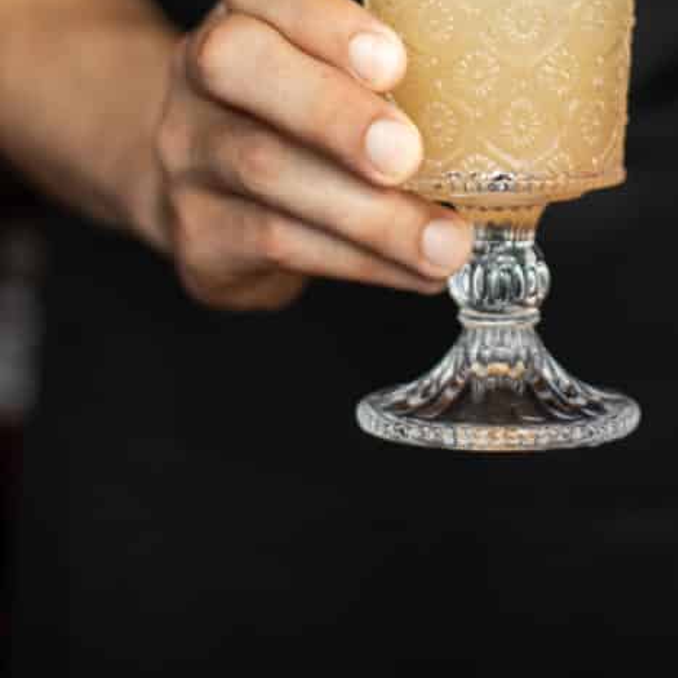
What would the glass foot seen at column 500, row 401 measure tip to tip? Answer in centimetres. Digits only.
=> 7.1
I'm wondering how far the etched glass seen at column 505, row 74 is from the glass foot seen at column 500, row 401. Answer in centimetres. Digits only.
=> 8.6
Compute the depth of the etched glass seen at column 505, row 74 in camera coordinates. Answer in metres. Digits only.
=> 0.772
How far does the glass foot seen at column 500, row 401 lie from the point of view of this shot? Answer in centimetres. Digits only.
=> 77.7
